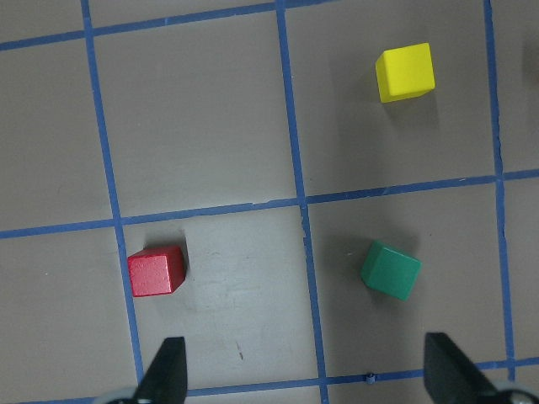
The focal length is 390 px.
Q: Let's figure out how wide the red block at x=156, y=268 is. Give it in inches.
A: 2.6 in.
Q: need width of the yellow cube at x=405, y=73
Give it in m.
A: 0.060 m.
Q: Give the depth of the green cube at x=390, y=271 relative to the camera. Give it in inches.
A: 17.7 in.
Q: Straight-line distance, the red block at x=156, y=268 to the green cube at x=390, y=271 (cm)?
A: 27.2 cm.
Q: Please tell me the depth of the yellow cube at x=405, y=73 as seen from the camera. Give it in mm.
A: 424 mm.
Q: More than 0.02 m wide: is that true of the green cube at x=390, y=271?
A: Yes.
